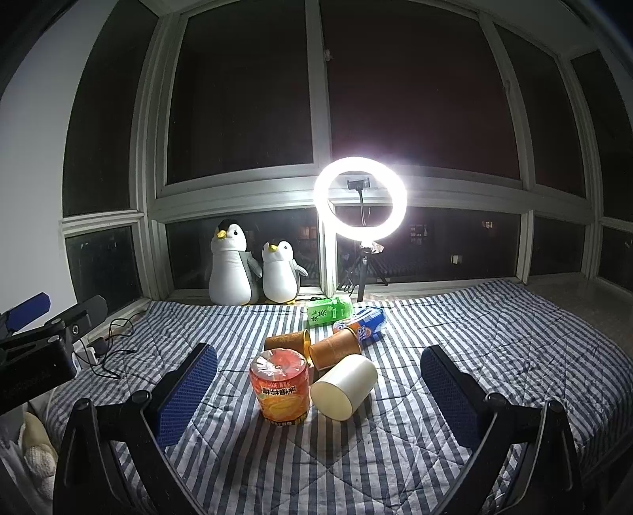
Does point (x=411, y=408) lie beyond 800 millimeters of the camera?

Nope.

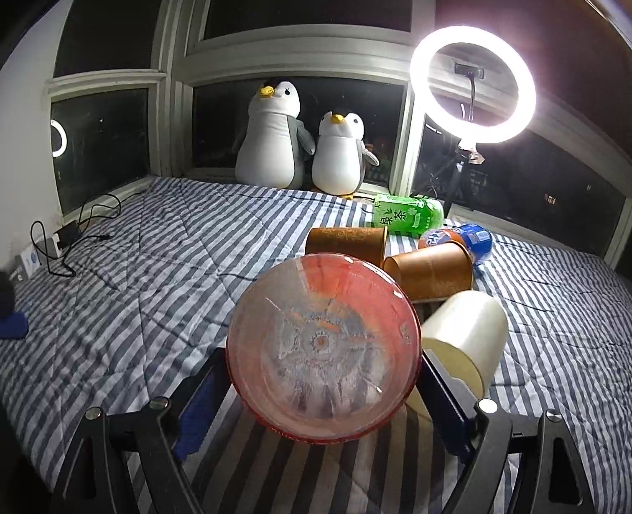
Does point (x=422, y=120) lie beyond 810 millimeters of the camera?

Nope.

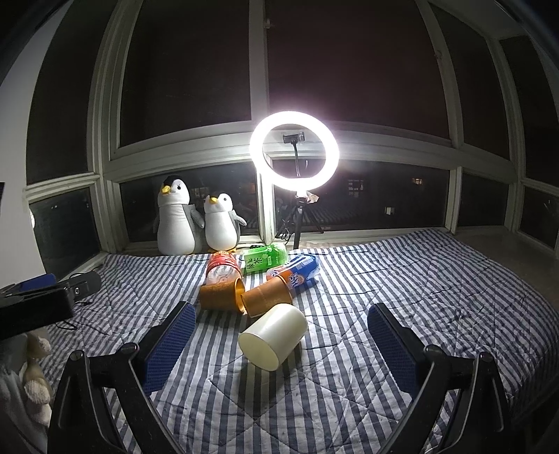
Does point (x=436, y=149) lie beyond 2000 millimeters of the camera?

Nope.

